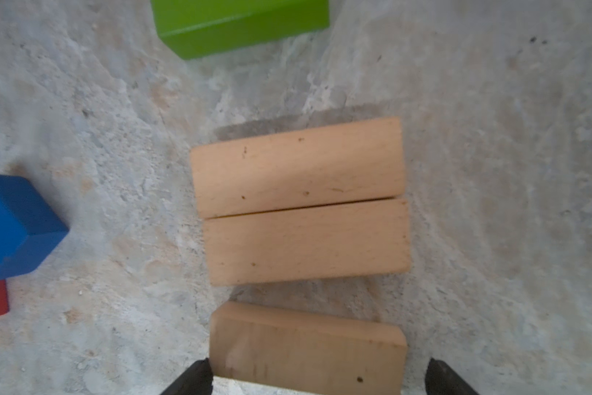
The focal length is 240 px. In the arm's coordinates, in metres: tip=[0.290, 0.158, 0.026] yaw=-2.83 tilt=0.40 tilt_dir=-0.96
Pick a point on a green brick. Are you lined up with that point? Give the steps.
Green brick: pixel (241, 26)
Spot straight below the gripper: (314, 375)
Offset right in the image ≈ -0.026 m
Offset up in the image ≈ 0.119 m
Image right, in the arm's axes = (cos(yaw), sin(yaw)) = (cos(-2.83), sin(-2.83)) = (-0.952, -0.307)
Image up, in the arm's axes = (-sin(yaw), cos(yaw)) = (0.307, -0.952)
Move = offset right · image right + offset up · image up = -0.026 · (-0.952, -0.307) + 0.119 · (0.307, -0.952) = (0.061, -0.105) m
Target = tip + move = (0.290, 0.158) + (0.061, -0.105) = (0.351, 0.053) m
Length of the move = √(0.061² + (-0.105)²) = 0.121 m
Lined up (within 0.02 m)? 0.121 ≥ 0.02, so no
